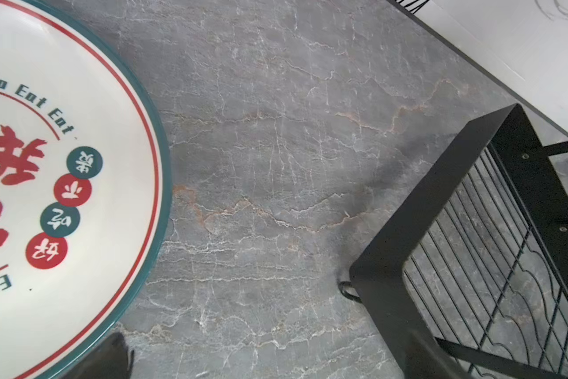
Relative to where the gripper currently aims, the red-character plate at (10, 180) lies 6 inches left and 1 inch up.
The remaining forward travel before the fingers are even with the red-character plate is 3 inches.
